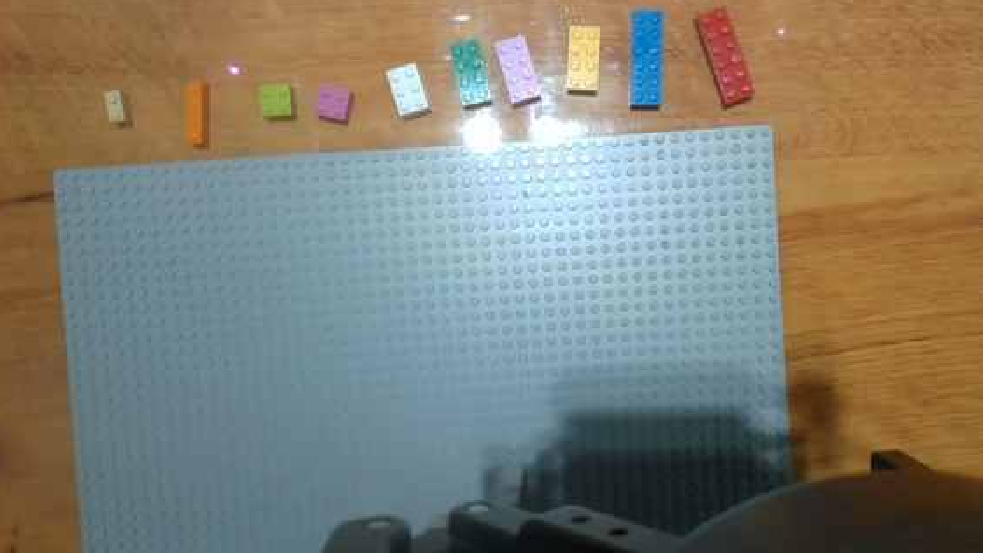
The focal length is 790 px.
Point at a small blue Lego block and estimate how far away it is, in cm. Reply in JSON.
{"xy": [646, 21], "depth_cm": 41.7}
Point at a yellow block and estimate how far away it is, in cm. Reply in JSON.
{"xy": [585, 34], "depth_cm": 41.8}
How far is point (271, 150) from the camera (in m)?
0.43
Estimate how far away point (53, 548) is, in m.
0.43
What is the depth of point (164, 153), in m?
0.43
